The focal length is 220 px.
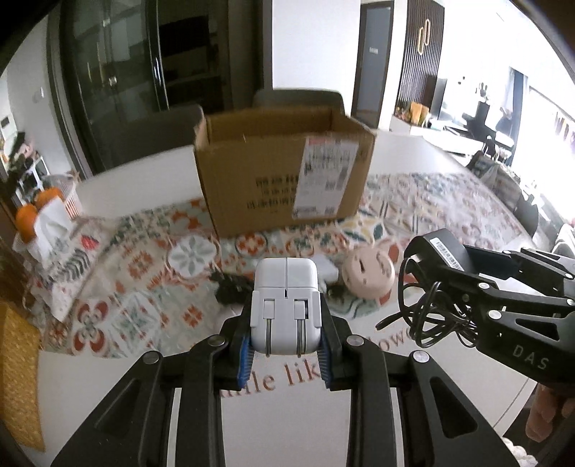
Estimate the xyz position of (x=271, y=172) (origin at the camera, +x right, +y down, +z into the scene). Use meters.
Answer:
(-0.017, -0.091, 0.270)

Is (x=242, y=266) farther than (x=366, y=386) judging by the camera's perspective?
Yes

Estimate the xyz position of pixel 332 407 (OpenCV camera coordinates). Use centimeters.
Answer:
(5.1, 17.4, 18.4)

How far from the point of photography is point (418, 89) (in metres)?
1.95

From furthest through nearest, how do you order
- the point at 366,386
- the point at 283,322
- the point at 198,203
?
the point at 198,203, the point at 283,322, the point at 366,386

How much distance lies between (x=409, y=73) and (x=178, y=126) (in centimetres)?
282.2

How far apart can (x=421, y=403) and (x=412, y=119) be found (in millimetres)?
2944

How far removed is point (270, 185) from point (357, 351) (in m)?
0.25

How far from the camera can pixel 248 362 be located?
0.255 feet

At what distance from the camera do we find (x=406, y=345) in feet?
0.74

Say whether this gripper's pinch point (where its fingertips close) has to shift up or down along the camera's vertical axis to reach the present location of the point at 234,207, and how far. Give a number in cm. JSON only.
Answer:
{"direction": "up", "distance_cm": 8.5}

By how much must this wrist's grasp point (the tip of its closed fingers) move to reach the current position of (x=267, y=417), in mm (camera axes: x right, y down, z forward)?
(-18, 146, 47)

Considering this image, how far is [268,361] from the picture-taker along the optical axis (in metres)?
0.22

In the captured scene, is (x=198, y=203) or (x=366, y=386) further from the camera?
(x=198, y=203)

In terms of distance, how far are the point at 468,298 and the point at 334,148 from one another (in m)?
0.23

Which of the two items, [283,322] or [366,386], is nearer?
[366,386]

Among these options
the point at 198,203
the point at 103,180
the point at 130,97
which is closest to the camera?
the point at 198,203

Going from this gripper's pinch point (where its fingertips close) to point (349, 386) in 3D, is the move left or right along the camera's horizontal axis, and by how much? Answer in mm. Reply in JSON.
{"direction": "right", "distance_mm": 24}

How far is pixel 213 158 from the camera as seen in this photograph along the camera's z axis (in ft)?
0.77

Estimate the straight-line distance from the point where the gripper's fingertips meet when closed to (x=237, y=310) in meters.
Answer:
0.14

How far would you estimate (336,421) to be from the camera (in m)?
0.17

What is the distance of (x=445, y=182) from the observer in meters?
0.49

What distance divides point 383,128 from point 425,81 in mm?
994

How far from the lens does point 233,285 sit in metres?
0.23

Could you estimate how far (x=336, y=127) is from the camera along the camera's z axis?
0.36 metres

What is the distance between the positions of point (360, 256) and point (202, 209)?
0.28 metres

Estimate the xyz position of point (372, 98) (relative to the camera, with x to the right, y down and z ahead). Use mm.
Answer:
(1461, -2452, 2907)
